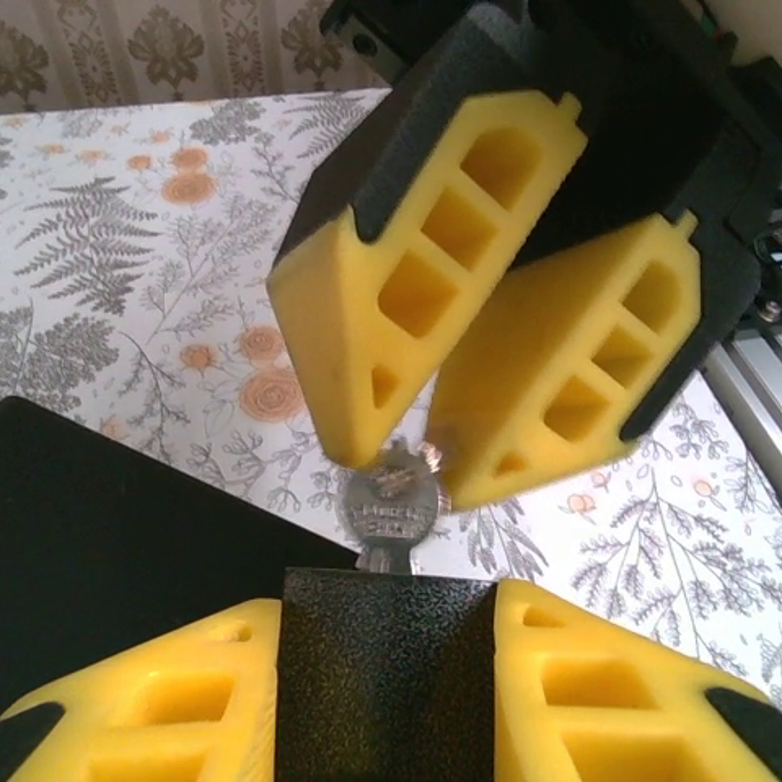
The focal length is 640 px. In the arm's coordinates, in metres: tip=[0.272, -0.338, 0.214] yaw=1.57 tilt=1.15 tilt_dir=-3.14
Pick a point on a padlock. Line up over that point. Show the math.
Padlock: at (388, 650)
Spot straight below the gripper: (381, 624)
Error right in the picture ~ 0.001 m
Error up in the picture ~ -0.006 m
Picture right, in the arm's axes = (cos(yaw), sin(yaw)) = (cos(1.57), sin(1.57)) = (0.001, 1.000)
Picture up, in the arm's axes = (-sin(yaw), cos(yaw)) = (-1.000, 0.001)
Move = error right * picture right + error up * picture up = 0.001 * (0.001, 1.000) + (-0.006) * (-1.000, 0.001) = (0.006, 0.001) m
Goal = tip + move = (0.272, -0.338) + (0.006, 0.001) = (0.278, -0.337) m
Length of the move = sqrt(0.006**2 + 0.001**2) = 0.006 m
Already lined up (within 0.02 m)? 0.006 < 0.02, so yes
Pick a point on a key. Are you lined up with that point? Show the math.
Key: at (390, 502)
Spot straight below the gripper: (381, 624)
Error right in the picture ~ 0.002 m
Error up in the picture ~ 0.017 m
Picture right, in the arm's axes = (cos(yaw), sin(yaw)) = (cos(1.57), sin(1.57)) = (0.001, 1.000)
Picture up, in the arm's axes = (-sin(yaw), cos(yaw)) = (-1.000, 0.001)
Move = error right * picture right + error up * picture up = 0.002 * (0.001, 1.000) + 0.017 * (-1.000, 0.001) = (-0.017, 0.002) m
Goal = tip + move = (0.272, -0.338) + (-0.017, 0.002) = (0.255, -0.336) m
Length of the move = sqrt((-0.017)**2 + 0.002**2) = 0.017 m
Lined up (within 0.02 m)? 0.017 < 0.02, so yes
